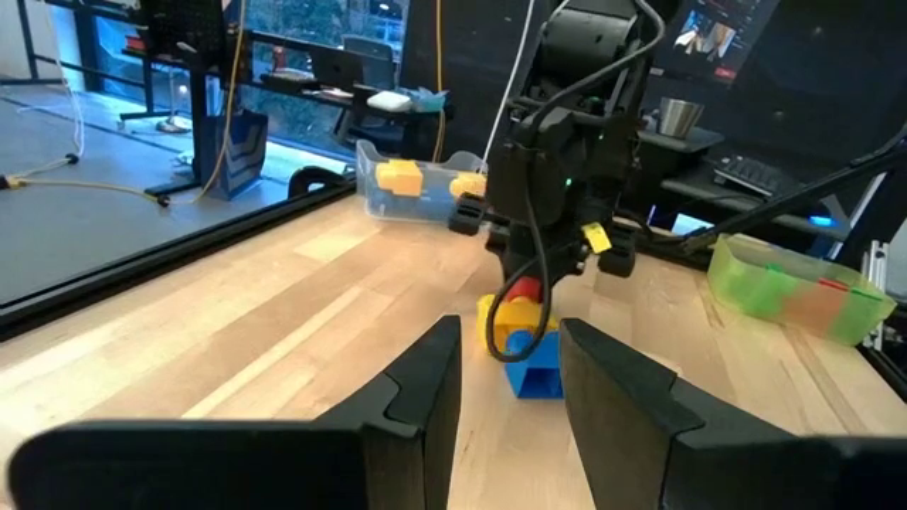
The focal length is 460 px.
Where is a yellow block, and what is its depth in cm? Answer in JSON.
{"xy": [398, 174], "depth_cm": 61.7}
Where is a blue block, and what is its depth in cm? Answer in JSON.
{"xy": [533, 374], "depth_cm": 37.0}
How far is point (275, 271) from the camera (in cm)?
46.6
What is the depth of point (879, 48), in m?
2.522
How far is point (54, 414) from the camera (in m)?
0.270
